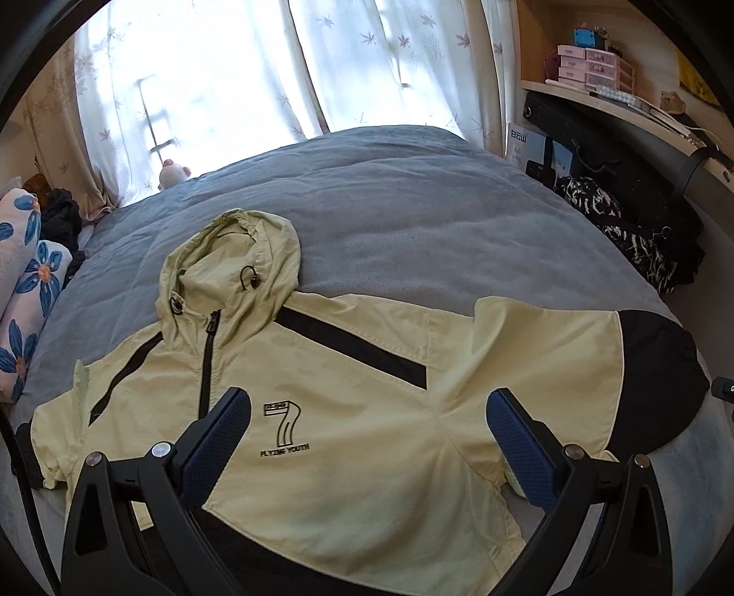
Operator: What is the distance between the camera and the small plush toy located at (173, 173)? I need it in metres. Number only.
Robot: 0.932
Operator: How far from the spot at (582, 231) is the pale yellow hooded jacket located at (367, 412)? I need it in metres. Number only.
Robot: 0.499
Operator: Is the pale yellow hooded jacket located at (367, 412) farther from the camera than the grey bed located at (412, 220), or is it the other way around?
Robot: grey bed
Operator: Depth estimate for the spot at (535, 203), please. I need it in metres. Number only.
Robot: 0.471
Operator: How far is the spot at (476, 141) from where the picture was taken? I need it in metres. Number only.
Robot: 0.930
Operator: In terms of distance from the camera, by what margin does the spot at (141, 198) exceed the spot at (394, 227)? I need it in metres. Number only.
Robot: 0.495
Operator: Which is farther from the spot the photo was taken from, the spot at (582, 231) or the spot at (488, 88)?
Robot: spot at (488, 88)
Operator: Check whether the distance from the camera to the spot at (269, 449) is below 0.11 meters.
Robot: no
